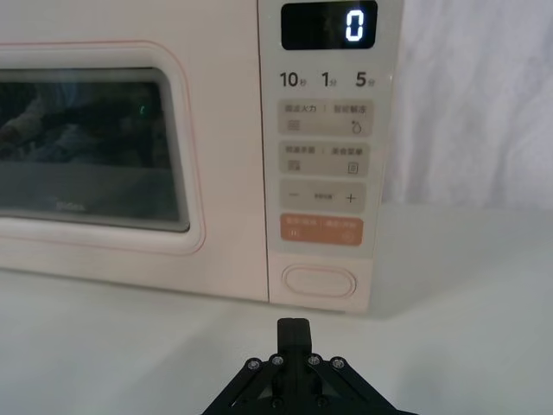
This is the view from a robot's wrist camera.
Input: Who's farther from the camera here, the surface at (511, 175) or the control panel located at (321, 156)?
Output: surface at (511, 175)
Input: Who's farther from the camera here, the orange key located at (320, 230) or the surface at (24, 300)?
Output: surface at (24, 300)
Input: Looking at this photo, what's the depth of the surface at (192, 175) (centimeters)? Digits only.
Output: 25
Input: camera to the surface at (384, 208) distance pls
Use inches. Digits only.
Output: 19
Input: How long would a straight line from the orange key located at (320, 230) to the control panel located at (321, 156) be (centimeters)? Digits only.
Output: 6
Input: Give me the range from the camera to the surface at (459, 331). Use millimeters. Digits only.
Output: 275
